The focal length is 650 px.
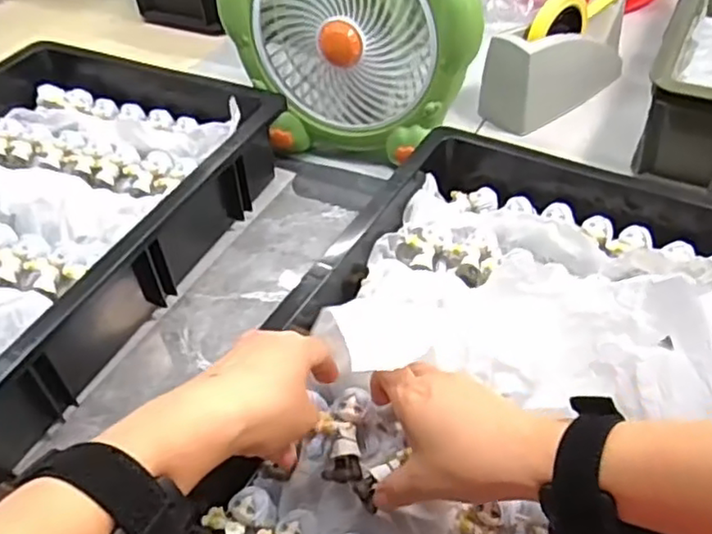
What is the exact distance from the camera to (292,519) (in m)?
0.409

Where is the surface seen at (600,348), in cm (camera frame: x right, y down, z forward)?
(15.1, 5.0, 38.8)

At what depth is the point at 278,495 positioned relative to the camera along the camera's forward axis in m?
0.433

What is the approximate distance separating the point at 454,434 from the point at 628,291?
0.150 metres

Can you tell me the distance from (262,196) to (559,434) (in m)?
0.468

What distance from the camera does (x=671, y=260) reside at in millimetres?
506

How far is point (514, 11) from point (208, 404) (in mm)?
806

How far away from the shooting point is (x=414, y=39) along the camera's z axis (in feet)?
2.073

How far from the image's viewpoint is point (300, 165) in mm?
741

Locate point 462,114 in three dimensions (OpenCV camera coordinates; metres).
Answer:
(0.130, -0.182, 0.794)

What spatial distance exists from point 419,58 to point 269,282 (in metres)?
0.257

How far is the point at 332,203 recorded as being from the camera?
70.2 cm

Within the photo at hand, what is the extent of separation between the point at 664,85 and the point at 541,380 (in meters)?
0.342

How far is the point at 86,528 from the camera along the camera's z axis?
233mm

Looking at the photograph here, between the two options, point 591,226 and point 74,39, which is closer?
point 591,226

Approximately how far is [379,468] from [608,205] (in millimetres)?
339

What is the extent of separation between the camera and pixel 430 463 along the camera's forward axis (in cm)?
34.9

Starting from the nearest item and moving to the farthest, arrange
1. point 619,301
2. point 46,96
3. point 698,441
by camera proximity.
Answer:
point 698,441
point 619,301
point 46,96

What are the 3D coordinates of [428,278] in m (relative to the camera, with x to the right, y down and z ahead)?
(0.058, 0.010, 0.517)

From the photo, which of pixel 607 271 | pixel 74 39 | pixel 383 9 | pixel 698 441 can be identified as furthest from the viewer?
pixel 74 39

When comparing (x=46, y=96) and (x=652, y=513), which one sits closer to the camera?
(x=652, y=513)

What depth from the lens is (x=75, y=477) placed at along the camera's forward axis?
24.4cm

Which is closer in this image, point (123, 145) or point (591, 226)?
point (591, 226)
